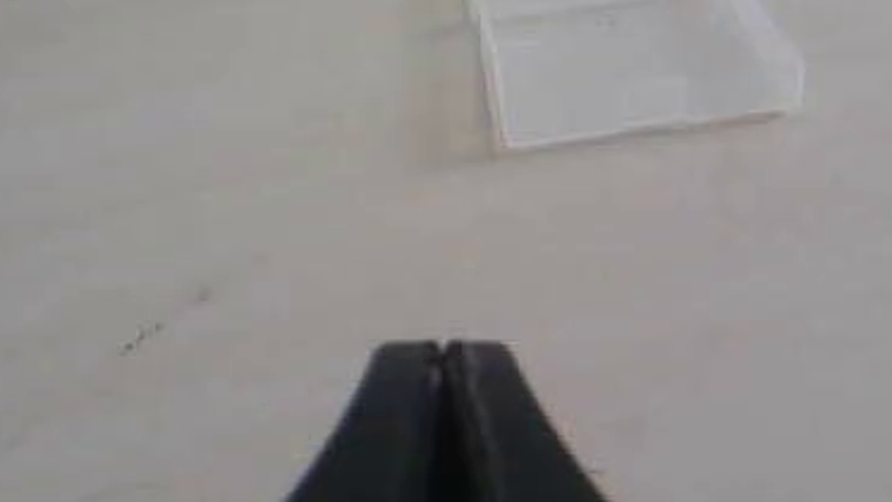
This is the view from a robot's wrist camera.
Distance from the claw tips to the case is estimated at 382 mm.
